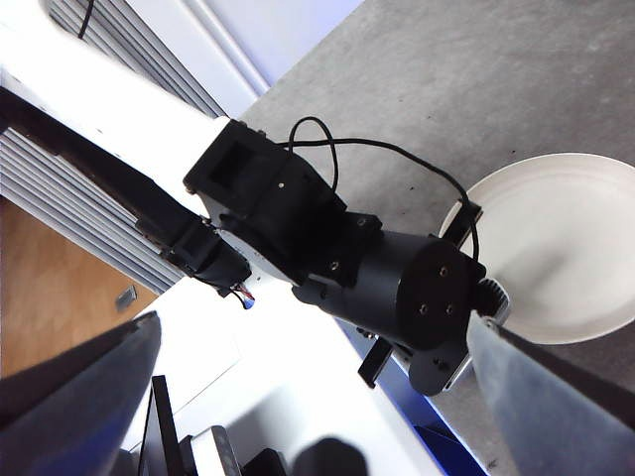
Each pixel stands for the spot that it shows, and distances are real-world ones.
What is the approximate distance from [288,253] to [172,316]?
1.567ft

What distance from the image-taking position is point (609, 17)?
1.785 feet

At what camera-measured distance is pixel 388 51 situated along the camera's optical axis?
76.4cm

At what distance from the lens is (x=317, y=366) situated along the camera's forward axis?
0.489m

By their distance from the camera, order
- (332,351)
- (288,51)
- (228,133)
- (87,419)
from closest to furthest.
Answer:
(87,419)
(228,133)
(332,351)
(288,51)

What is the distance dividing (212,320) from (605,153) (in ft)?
1.669

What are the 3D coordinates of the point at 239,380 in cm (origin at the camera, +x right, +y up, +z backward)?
(-10.2, -17.2, -53.5)

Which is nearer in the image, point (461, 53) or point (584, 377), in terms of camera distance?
point (584, 377)

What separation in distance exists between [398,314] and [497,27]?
583 millimetres

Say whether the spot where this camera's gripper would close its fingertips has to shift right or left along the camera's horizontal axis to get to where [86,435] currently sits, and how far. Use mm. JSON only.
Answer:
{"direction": "left", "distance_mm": 49}

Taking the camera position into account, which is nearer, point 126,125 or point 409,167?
point 126,125

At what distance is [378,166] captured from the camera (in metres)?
0.618

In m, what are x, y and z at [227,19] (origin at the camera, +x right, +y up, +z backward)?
(-0.292, 0.651, -1.344)

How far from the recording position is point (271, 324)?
557 millimetres

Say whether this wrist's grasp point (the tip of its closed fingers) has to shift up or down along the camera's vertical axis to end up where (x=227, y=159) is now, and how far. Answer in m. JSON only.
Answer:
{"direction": "up", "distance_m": 0.068}

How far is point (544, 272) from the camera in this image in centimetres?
41.5

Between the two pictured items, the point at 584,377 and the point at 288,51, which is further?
the point at 288,51

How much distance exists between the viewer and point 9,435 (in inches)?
2.77

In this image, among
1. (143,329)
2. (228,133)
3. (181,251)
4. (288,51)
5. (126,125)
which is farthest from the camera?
(288,51)

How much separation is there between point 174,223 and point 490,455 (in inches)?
15.38

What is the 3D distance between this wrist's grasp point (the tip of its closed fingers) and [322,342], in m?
0.381

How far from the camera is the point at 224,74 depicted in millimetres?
1440

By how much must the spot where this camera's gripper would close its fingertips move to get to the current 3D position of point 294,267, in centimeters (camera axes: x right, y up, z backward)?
(-1.8, 0.8, -12.7)

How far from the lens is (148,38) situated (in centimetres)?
129.4

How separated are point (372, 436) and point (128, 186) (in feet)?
1.148

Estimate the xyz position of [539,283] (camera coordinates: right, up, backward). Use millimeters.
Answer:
(196, -43, -413)

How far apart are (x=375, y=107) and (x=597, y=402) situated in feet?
2.140
